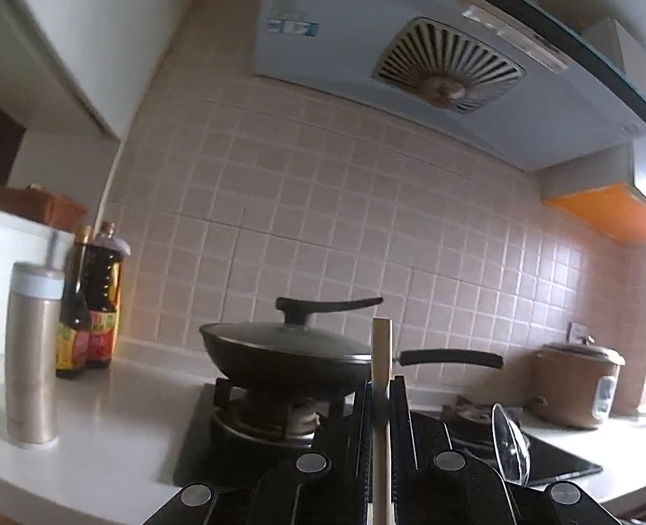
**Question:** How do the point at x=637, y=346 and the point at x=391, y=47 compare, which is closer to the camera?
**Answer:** the point at x=391, y=47

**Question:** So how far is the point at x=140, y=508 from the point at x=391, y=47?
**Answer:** around 88.6 cm

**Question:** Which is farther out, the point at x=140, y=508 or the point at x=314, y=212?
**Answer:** the point at x=314, y=212

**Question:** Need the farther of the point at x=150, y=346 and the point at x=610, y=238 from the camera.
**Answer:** the point at x=610, y=238

